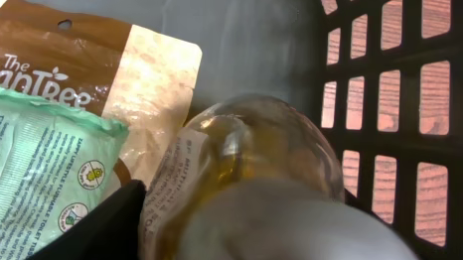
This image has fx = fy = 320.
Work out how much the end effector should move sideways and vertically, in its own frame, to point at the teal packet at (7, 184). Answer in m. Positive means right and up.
[-0.090, -0.024]
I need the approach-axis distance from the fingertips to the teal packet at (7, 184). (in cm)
3.1
